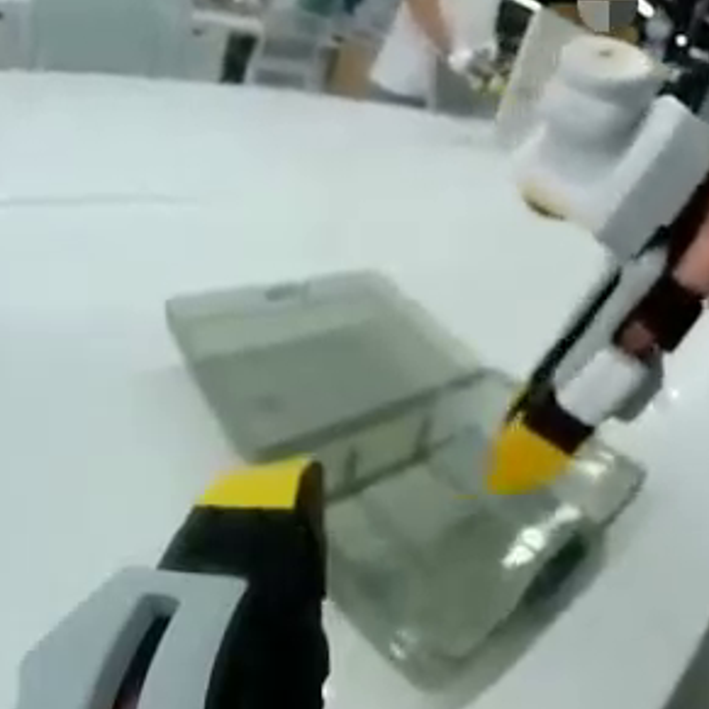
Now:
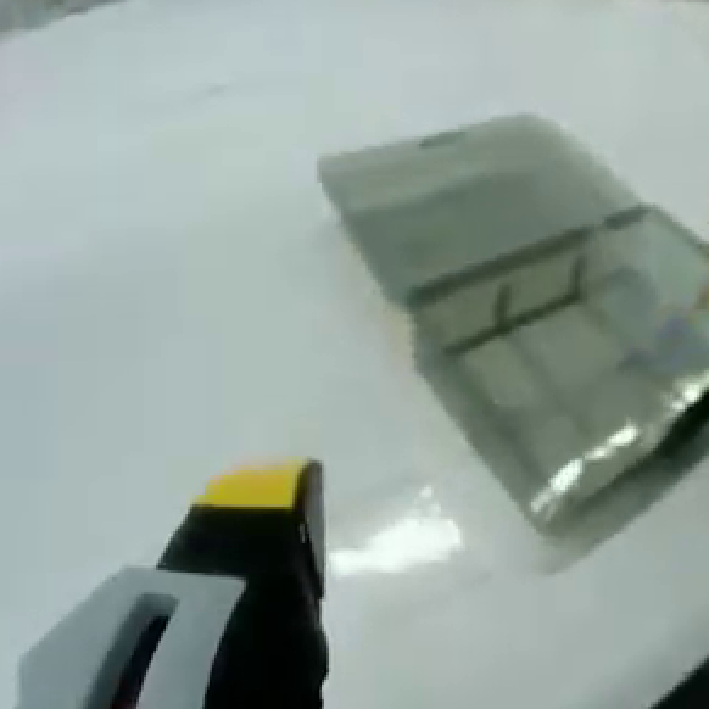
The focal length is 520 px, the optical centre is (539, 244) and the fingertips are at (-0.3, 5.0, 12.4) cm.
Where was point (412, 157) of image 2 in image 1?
[259, 307]
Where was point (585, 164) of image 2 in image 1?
[426, 326]
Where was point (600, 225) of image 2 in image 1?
[443, 387]
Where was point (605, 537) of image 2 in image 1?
[482, 690]
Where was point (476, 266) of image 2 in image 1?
[326, 427]
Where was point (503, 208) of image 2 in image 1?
[348, 367]
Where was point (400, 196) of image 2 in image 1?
[248, 346]
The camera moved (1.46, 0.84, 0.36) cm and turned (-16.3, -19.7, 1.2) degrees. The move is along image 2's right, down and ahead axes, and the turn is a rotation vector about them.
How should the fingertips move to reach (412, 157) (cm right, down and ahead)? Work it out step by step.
Match in image 1: (259, 307)
Lens distortion: too large to triangulate
Estimated depth ≈ 32.0 cm
Right of the camera ≈ -8.0 cm
Down from the camera ≈ -5.5 cm
Offset = (right, down, depth) - fingertips = (-8.0, -5.5, 32.0) - (-0.3, 5.0, 12.4) = (-7.7, -10.5, 19.6) cm
Between the fingers? no
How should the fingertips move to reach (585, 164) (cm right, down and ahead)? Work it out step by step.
Match in image 1: (426, 326)
Lens distortion: too large to triangulate
Estimated depth ≈ 34.4 cm
Right of the camera = (x - centre x) * depth / focal length = (585 - 539) * 34.4 / 520 = 3.0 cm
Down from the camera = (y - centre y) * depth / focal length = (164 - 244) * 34.4 / 520 = -5.3 cm
Offset = (right, down, depth) - fingertips = (3.0, -5.3, 34.4) - (-0.3, 5.0, 12.4) = (3.3, -10.3, 22.0) cm
Between the fingers? no
